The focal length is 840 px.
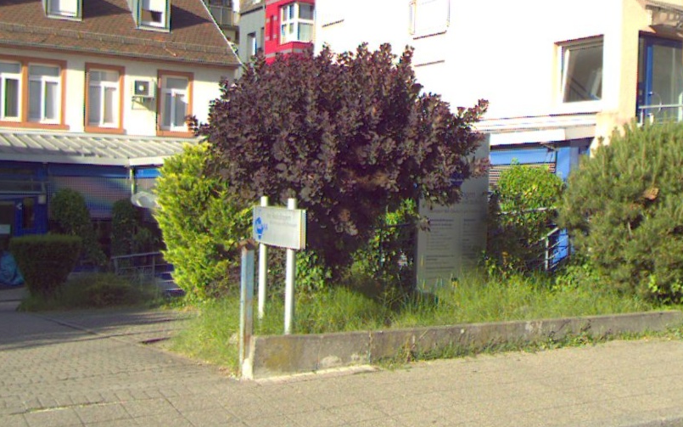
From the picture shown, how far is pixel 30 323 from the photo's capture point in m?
11.2

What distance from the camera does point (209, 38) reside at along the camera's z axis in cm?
2932

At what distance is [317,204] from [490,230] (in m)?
2.60

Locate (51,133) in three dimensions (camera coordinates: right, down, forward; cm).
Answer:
(-903, -239, 2591)

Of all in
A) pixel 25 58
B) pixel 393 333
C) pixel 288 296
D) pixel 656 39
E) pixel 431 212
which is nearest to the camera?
pixel 393 333

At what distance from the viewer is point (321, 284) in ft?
29.7

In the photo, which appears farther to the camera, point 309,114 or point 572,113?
point 572,113

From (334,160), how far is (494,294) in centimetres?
219

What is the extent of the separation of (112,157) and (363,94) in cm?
1621

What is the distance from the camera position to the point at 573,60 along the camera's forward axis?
18.2 m

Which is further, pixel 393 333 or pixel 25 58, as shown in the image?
pixel 25 58

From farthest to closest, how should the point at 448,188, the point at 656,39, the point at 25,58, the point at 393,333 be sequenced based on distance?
the point at 25,58, the point at 656,39, the point at 448,188, the point at 393,333

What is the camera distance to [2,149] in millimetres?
21434

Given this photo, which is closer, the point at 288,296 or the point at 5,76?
the point at 288,296

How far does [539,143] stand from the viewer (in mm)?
14388

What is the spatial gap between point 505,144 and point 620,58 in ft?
7.72

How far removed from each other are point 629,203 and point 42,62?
2215 cm

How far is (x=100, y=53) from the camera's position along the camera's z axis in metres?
27.0

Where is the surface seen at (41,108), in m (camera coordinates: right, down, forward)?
(-9.55, -3.23, 26.48)

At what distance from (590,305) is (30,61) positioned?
22432 mm

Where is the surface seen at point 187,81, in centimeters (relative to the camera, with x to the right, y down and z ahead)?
(-529, -437, 2853)

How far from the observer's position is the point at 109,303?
15.2m

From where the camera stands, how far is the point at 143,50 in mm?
27226
